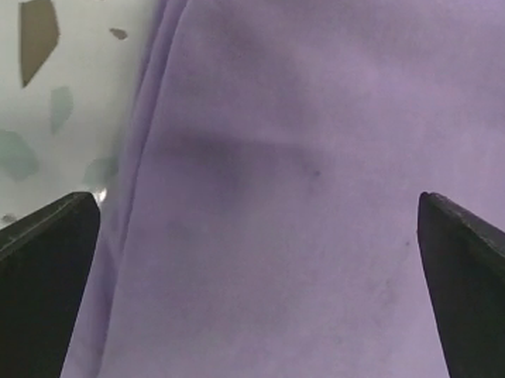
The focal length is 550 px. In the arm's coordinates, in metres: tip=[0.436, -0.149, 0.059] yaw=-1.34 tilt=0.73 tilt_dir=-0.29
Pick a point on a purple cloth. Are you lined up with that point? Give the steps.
Purple cloth: pixel (363, 52)
Spot straight below the gripper: (219, 170)
Gap right in the picture: about 0.048 m
Gap up in the picture: about 0.036 m
Picture right, in the arm's axes = (cos(yaw), sin(yaw)) = (cos(-1.34), sin(-1.34)) = (0.229, -0.973)
Picture up, in the arm's axes = (-sin(yaw), cos(yaw)) = (0.973, 0.229)
Move = gap right * picture right + gap up * picture up = 0.048 * (0.229, -0.973) + 0.036 * (0.973, 0.229) = (0.046, -0.038) m
Goal = tip + move = (0.436, -0.149) + (0.046, -0.038) = (0.482, -0.187) m
Distance to move = sqrt(0.046^2 + (-0.038)^2) = 0.060 m
Lined up (within 0.02 m)? 0.060 >= 0.02, so no
